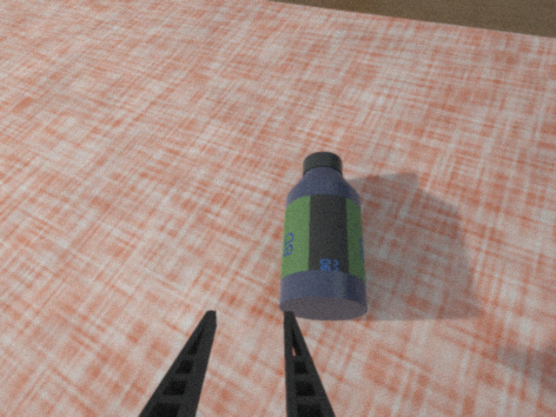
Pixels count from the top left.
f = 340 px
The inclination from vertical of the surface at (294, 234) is 51 degrees.
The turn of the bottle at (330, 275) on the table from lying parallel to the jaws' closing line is 86 degrees.
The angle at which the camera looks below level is 57 degrees.
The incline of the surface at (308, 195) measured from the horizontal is 17 degrees.
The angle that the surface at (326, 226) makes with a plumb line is 83 degrees.
